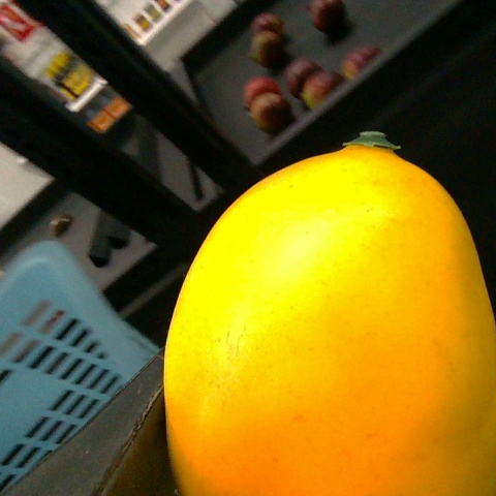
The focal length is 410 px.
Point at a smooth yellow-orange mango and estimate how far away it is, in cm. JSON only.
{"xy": [336, 342], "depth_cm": 6.1}
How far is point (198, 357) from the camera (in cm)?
6.7
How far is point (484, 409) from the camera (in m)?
0.063
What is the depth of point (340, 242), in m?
0.063
